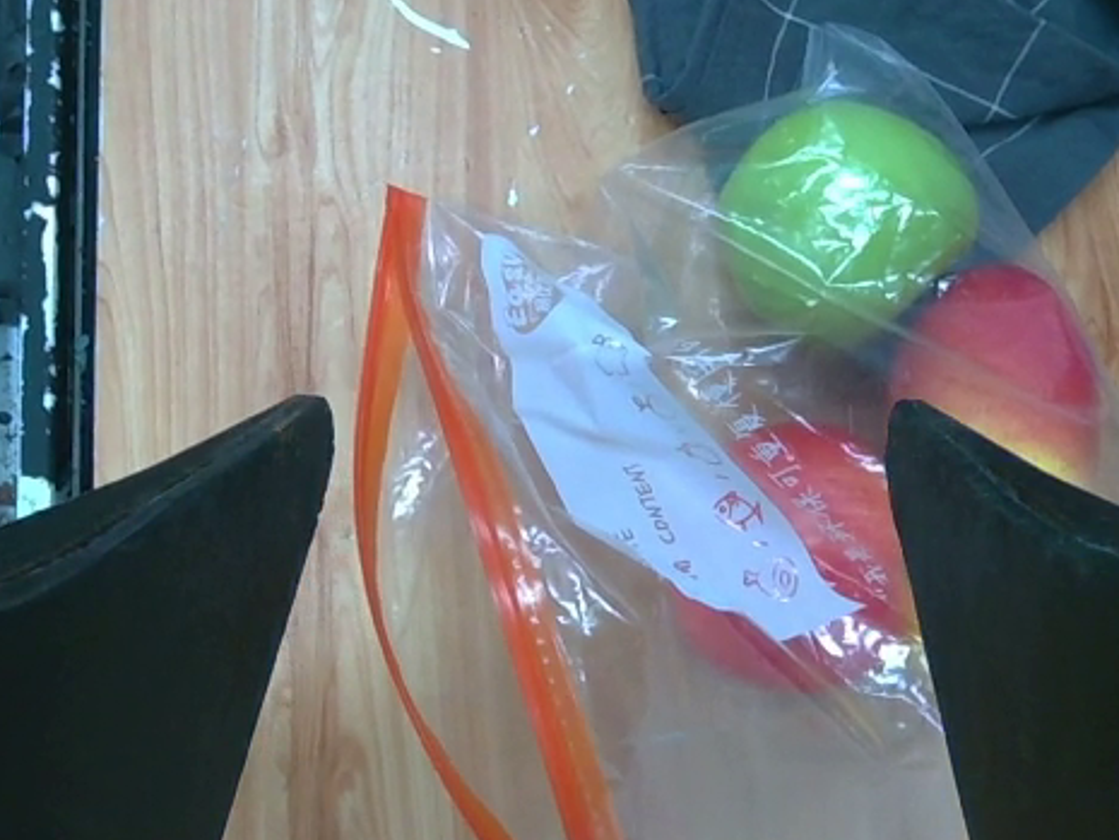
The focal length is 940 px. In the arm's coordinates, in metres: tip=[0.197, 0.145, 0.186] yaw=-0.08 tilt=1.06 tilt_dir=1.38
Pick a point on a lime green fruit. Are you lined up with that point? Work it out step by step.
Lime green fruit: pixel (848, 205)
Going straight down, the gripper lands at: (546, 444)
Error right in the image ≈ 0.087 m
Error up in the image ≈ 0.069 m
Image right, in the arm's axes = (cos(yaw), sin(yaw)) = (cos(-0.08), sin(-0.08)) = (0.997, -0.080)
Image up, in the arm's axes = (-sin(yaw), cos(yaw)) = (0.080, 0.997)
Move = error right × image right + error up × image up = 0.087 × (0.997, -0.080) + 0.069 × (0.080, 0.997) = (0.092, 0.062) m
New position = tip + move = (0.197, 0.145) + (0.092, 0.062) = (0.289, 0.207) m
Distance to move = √(0.092² + 0.062²) = 0.111 m
Lined up (within 0.02 m)? 0.111 ≥ 0.02, so no
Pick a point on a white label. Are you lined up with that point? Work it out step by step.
White label: pixel (643, 477)
Going straight down, the gripper lands at: (546, 444)
Error right in the image ≈ 0.025 m
Error up in the image ≈ -0.009 m
Image right, in the arm's axes = (cos(yaw), sin(yaw)) = (cos(-0.08), sin(-0.08)) = (0.997, -0.080)
Image up, in the arm's axes = (-sin(yaw), cos(yaw)) = (0.080, 0.997)
Move = error right × image right + error up × image up = 0.025 × (0.997, -0.080) + (-0.009) × (0.080, 0.997) = (0.024, -0.011) m
New position = tip + move = (0.197, 0.145) + (0.024, -0.011) = (0.221, 0.134) m
Distance to move = √(0.024² + (-0.011)²) = 0.026 m
Lined up (within 0.02 m)? 0.026 ≥ 0.02, so no
